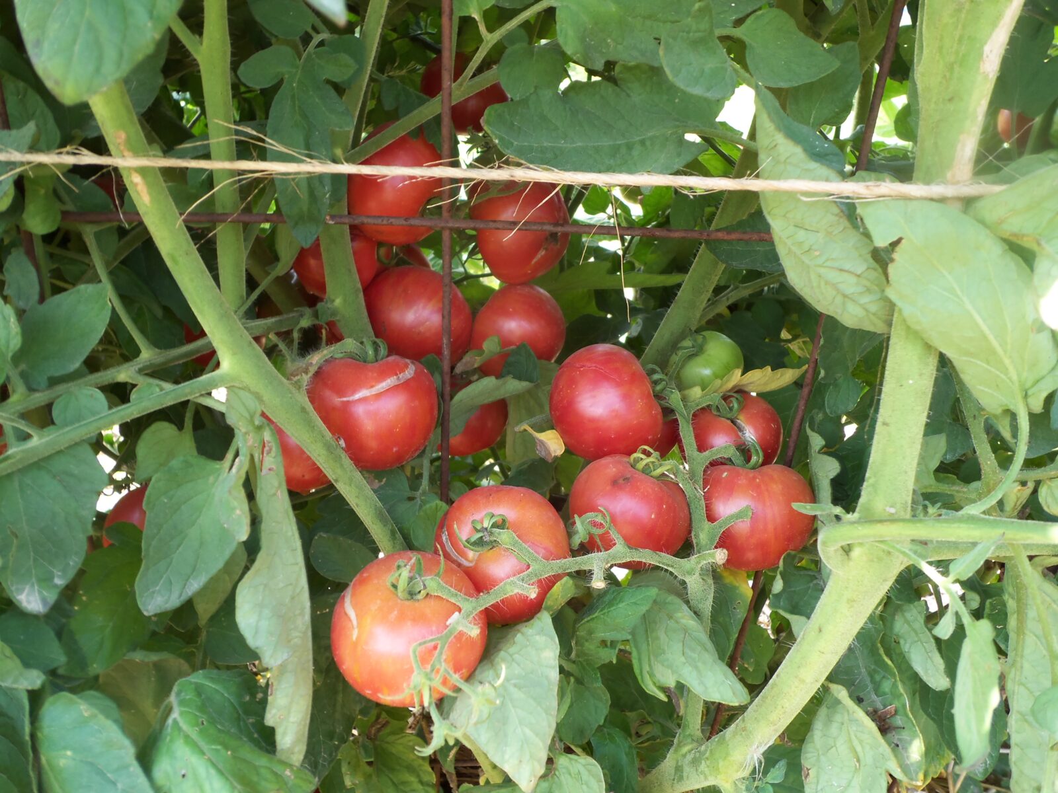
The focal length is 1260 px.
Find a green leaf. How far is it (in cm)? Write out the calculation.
Location: (278, 605)
Edges: (259, 417), (291, 764)
Size in pixels = √((291 - 259)² + (764 - 417)²) = 348 px
Real size ≈ 13.4 cm
Depth = focal length · real size / size in pixels = 1260 · 13.4 / 348 = 48.5 cm
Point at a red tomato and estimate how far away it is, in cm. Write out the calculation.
Location: (398, 630)
Edges: (333, 655), (483, 612)
Size in pixels = √((483 - 333)² + (655 - 612)²) = 156 px
Real size ≈ 5.9 cm
Depth = focal length · real size / size in pixels = 1260 · 5.9 / 156 = 47.7 cm
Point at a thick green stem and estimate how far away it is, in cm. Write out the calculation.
Location: (227, 324)
Edges: (93, 98), (382, 549)
Size in pixels = √((382 - 93)² + (549 - 98)²) = 536 px
Real size ≈ 21.6 cm
Depth = focal length · real size / size in pixels = 1260 · 21.6 / 536 = 50.8 cm
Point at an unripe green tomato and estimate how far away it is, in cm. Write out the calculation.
Location: (706, 359)
Edges: (676, 373), (738, 345)
Size in pixels = √((738 - 676)² + (373 - 345)²) = 68 px
Real size ≈ 3.4 cm
Depth = focal length · real size / size in pixels = 1260 · 3.4 / 68 = 63.0 cm
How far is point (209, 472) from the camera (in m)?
0.484
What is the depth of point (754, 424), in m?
0.602
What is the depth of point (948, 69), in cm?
45.6
